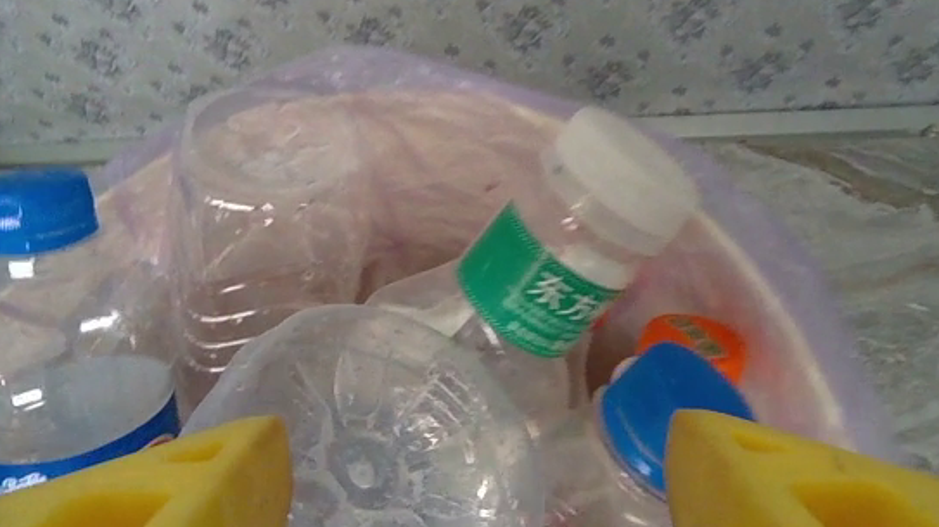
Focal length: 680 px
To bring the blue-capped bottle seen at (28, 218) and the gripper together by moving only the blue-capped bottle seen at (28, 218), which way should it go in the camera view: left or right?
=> Right
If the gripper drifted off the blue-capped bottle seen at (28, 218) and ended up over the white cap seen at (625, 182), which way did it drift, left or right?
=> Right
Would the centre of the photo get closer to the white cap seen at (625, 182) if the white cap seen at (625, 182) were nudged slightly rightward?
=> No
